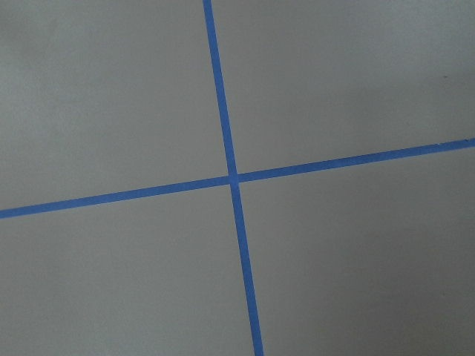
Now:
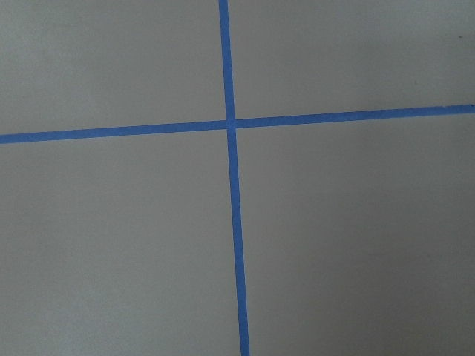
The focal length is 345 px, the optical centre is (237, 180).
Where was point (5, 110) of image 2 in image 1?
[19, 185]
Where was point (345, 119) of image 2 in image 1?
[343, 165]
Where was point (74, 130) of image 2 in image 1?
[85, 197]
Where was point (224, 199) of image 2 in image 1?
[233, 253]
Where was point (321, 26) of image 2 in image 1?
[311, 80]
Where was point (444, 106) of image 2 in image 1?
[439, 143]
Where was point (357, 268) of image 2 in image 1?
[373, 313]
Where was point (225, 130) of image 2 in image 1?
[228, 186]
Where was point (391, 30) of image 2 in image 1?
[378, 77]
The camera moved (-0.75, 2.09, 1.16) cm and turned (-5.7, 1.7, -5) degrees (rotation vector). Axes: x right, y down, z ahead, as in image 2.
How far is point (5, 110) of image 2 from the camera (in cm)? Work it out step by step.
In image 1: (19, 185)
Lens distortion: small
With the camera's turn undone = (19, 185) rotated by (5.7, -1.7, 5) degrees = (5, 130)
Disparity in y = 130 − 110 = 20 px
Pixels from centre = 130 − 180 = -50 px
Depth = (focal length × move down − pixels from centre × move ahead) / disparity = (345 × 2.09 − (-50) × 1.16) / 20 = (721.05 − (-58)) / 20 = 779.05 / 20 = 39.0 cm
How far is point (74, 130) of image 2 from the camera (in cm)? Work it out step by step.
In image 1: (85, 197)
Lens distortion: small
With the camera's turn undone = (85, 197) rotated by (5.7, -1.7, 5) degrees = (73, 149)
Disparity in y = 149 − 130 = 19 px
Pixels from centre = 149 − 180 = -31 px
Depth = (focal length × move down − pixels from centre × move ahead) / disparity = (345 × 2.09 − (-31) × 1.16) / 19 = (721.05 − (-35.96)) / 19 = 757.01 / 19 = 39.8 cm
